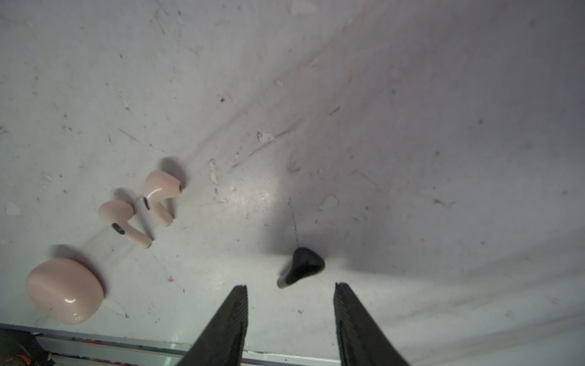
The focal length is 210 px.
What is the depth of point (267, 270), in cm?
11.9
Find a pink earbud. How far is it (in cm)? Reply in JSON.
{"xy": [163, 187], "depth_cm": 9.9}
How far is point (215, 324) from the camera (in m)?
0.070
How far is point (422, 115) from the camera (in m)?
0.076
